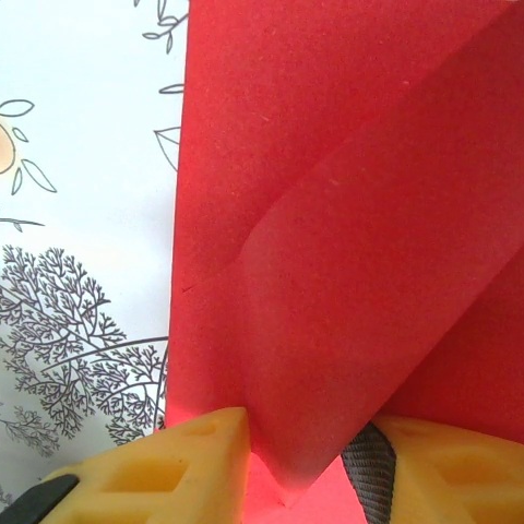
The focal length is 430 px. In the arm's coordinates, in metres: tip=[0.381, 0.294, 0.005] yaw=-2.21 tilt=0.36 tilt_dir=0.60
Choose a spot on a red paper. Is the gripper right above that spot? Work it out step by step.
Red paper: at (350, 213)
Spot straight below the gripper: (312, 424)
Offset right in the picture ≈ 0.010 m
Offset up in the picture ≈ 0.049 m
Picture right, in the arm's axes = (cos(yaw), sin(yaw)) = (cos(-2.21), sin(-2.21)) = (-0.597, -0.803)
Picture up, in the arm's axes = (-sin(yaw), cos(yaw)) = (0.803, -0.597)
Move = offset right × picture right + offset up × picture up = 0.010 × (-0.597, -0.803) + 0.049 × (0.803, -0.597) = (0.033, -0.037) m
Goal = tip + move = (0.381, 0.294) + (0.033, -0.037) = (0.414, 0.257) m
Length of the move = √(0.033² + (-0.037)²) = 0.050 m
Lined up (within 0.02 m)? 0.050 ≥ 0.02, so no
